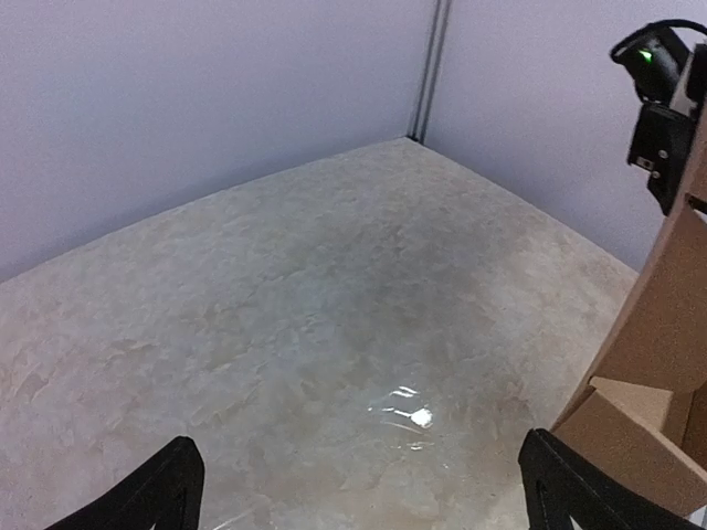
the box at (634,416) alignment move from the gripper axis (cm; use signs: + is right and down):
[11.8, 2.7]
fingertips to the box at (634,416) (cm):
12.4
